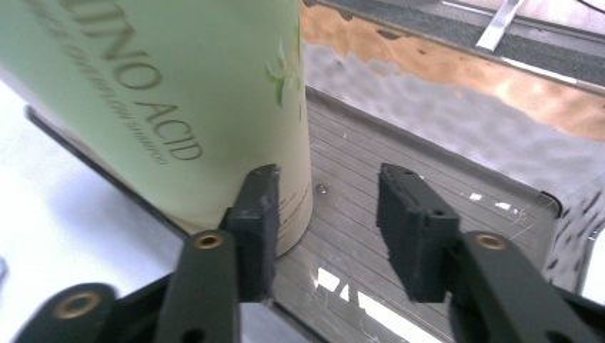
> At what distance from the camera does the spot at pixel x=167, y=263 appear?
7.3 inches
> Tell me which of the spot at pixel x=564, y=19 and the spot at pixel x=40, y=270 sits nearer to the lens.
The spot at pixel x=40, y=270
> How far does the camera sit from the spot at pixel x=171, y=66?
2.5 inches
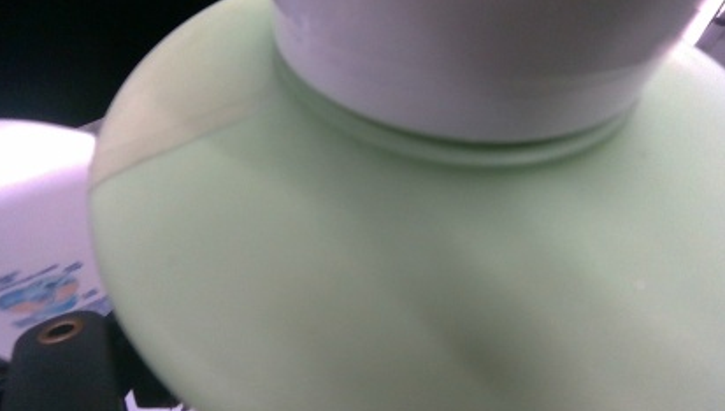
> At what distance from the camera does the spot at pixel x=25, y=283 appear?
6.5 inches
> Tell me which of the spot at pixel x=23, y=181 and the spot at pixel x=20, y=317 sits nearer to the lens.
The spot at pixel x=23, y=181
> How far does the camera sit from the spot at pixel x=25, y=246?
6.1 inches
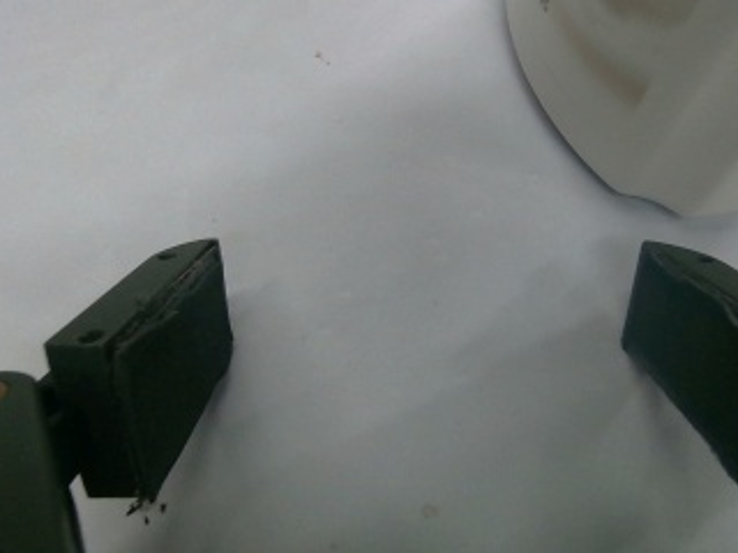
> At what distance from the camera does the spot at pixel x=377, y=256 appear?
4.4 inches
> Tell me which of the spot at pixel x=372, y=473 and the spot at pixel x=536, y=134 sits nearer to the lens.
The spot at pixel x=372, y=473
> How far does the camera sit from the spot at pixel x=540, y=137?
4.9 inches
